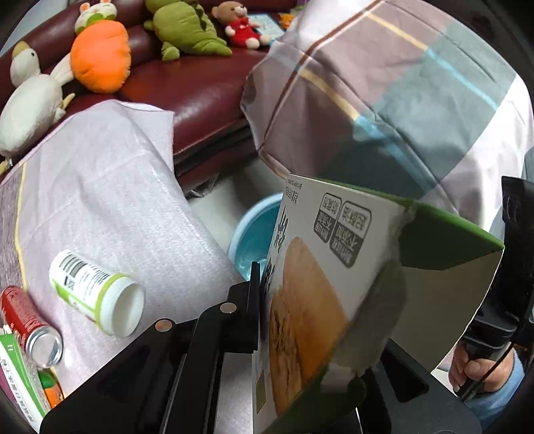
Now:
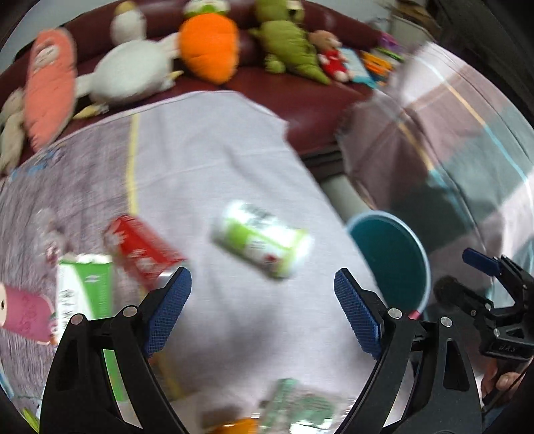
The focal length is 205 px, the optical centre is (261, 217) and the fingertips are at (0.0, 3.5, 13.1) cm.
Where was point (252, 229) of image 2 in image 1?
[68, 290]
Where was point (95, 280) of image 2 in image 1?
out of view
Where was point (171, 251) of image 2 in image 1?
[30, 319]
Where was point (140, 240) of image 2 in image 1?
[13, 313]
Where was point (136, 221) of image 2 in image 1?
[12, 292]
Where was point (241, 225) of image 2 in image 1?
[61, 286]
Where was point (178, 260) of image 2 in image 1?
[33, 329]
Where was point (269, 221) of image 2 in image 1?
[78, 278]
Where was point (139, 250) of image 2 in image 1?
[12, 324]
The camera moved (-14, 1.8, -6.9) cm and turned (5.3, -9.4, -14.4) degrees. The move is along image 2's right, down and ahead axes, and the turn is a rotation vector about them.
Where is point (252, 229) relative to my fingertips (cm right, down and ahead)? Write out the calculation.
In image 1: (68, 290)
Lens distortion: too large to triangulate
Depth ≈ 18.9 cm
Right of the camera = (x − centre x) × depth / focal length = (252 − 261) × 18.9 / 205 = -0.8 cm
Down from the camera = (y − centre y) × depth / focal length = (229 − 217) × 18.9 / 205 = 1.1 cm
Offset = (right, down, depth) − fingertips = (-0.8, 1.1, 18.9) − (0.0, 3.5, 13.1) = (-0.8, -2.4, 5.8) cm
Would the fingertips close on that exact spot? no
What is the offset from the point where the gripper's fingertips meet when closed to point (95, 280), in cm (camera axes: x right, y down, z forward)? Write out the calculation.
In image 1: out of view, so can't triangulate
Depth ≈ 14.7 cm
Right of the camera ≈ -16.6 cm
Down from the camera ≈ 6.4 cm
Offset = (right, down, depth) − fingertips = (-16.6, 6.4, 14.7) − (0.0, 3.5, 13.1) = (-16.6, 2.9, 1.6) cm
Would the fingertips close on that exact spot? no
